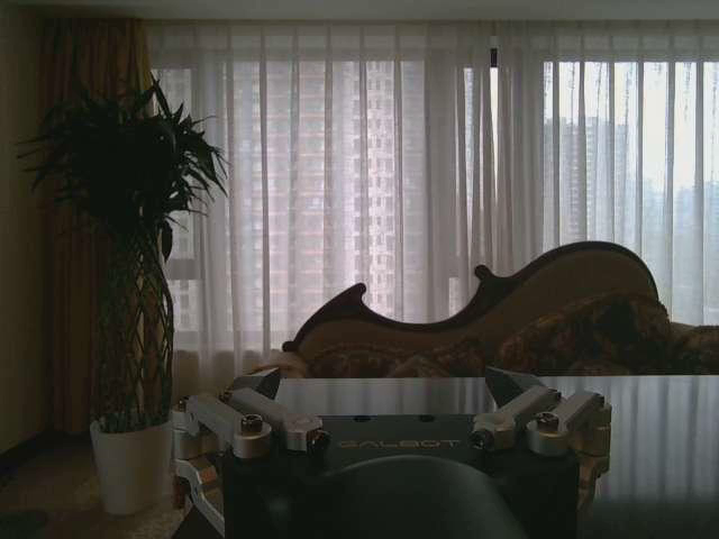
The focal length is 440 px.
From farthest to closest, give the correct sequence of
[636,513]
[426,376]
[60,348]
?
[60,348]
[426,376]
[636,513]

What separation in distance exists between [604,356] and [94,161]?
208.7 cm

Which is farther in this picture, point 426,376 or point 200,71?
point 200,71

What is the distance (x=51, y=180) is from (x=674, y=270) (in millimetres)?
3510

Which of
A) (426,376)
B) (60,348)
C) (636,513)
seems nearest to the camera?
(636,513)

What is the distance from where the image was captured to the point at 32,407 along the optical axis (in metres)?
2.28

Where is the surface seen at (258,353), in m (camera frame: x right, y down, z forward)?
(-0.581, 0.443, 2.528)

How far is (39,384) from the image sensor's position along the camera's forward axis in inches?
91.56

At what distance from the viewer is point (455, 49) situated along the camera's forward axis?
98.58 inches

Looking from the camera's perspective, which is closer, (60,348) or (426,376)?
(426,376)

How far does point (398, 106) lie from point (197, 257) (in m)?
1.44

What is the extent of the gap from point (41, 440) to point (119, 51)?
2.09 meters

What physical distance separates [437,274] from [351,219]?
0.59 metres

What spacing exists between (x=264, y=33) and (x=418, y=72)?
0.89m

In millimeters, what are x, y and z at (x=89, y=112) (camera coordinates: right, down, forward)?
(-1028, -618, 1663)

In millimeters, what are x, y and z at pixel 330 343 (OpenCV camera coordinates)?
(-126, 284, 1867)

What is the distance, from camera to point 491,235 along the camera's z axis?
2.56m

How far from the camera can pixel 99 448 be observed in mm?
1699

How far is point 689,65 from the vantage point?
8.354 ft

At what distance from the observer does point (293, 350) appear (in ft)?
6.29

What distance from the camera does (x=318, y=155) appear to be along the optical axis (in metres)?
2.50

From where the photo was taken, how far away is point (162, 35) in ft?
8.01
